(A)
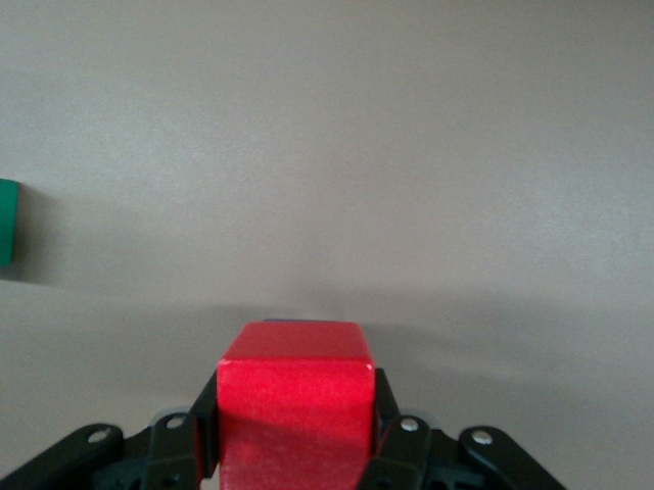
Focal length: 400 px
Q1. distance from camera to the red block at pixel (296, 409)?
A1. approximately 5.1 inches

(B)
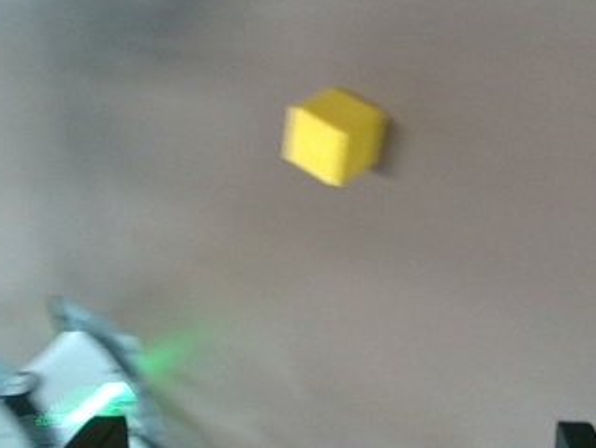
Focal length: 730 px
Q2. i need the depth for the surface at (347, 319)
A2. approximately 27.1 inches

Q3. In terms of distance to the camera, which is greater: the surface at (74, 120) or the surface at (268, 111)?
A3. the surface at (74, 120)

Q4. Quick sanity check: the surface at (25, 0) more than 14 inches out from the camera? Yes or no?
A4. yes

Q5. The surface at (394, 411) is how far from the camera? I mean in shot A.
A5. approximately 4.9 inches

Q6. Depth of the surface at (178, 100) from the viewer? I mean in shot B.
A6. approximately 27.7 inches

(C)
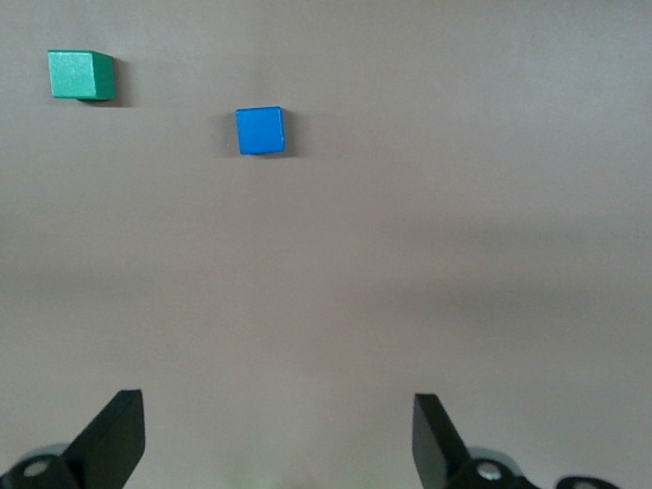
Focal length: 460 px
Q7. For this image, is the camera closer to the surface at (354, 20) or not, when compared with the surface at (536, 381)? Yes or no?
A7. yes

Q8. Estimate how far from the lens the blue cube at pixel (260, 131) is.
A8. approximately 19.9 inches

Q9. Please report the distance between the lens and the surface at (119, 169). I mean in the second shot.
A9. approximately 33.0 inches

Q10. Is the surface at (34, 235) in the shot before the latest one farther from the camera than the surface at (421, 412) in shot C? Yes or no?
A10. yes

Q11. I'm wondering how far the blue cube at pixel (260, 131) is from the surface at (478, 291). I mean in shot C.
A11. approximately 13.9 inches

